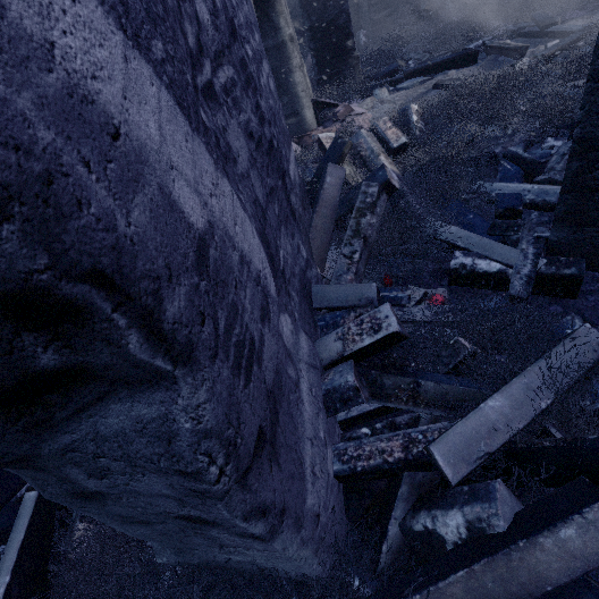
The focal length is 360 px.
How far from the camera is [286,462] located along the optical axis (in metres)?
1.48

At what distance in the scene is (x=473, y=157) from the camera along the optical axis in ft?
12.8

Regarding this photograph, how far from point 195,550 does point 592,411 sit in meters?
2.02

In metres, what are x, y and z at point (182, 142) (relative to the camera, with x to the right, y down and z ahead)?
(-0.33, -0.44, 1.02)

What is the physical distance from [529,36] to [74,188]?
868 cm

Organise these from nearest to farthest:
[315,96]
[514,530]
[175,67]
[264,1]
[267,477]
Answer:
[175,67], [267,477], [514,530], [264,1], [315,96]

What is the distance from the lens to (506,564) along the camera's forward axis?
137 centimetres

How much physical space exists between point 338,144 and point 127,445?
3.92 m

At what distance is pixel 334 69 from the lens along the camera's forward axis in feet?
23.2

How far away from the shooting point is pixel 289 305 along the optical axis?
2.25 m

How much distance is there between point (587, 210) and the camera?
99.3 inches

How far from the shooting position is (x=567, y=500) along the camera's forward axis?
1.41 metres

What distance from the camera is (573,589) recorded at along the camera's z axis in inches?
53.6

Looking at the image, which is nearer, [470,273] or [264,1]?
[470,273]

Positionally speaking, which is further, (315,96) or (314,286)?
(315,96)

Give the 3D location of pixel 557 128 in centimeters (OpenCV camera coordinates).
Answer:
(275, -183, 395)

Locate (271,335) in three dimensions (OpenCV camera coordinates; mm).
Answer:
(-111, 141, 1427)

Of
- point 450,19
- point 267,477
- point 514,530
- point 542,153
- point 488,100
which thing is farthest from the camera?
point 450,19

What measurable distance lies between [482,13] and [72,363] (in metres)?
9.97

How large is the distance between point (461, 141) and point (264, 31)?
135 inches

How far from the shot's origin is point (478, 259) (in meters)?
2.96

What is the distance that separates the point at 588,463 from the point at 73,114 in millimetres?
2132

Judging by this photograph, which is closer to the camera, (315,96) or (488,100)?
(488,100)
